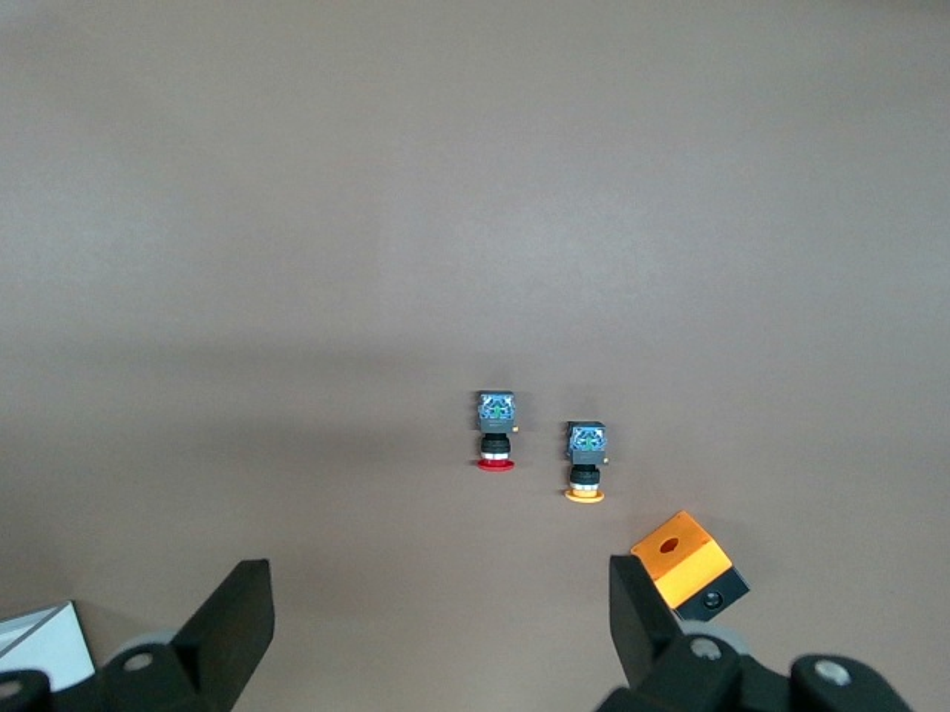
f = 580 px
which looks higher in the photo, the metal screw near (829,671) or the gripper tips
The gripper tips.
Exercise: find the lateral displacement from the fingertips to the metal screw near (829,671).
Right 6.9 centimetres.
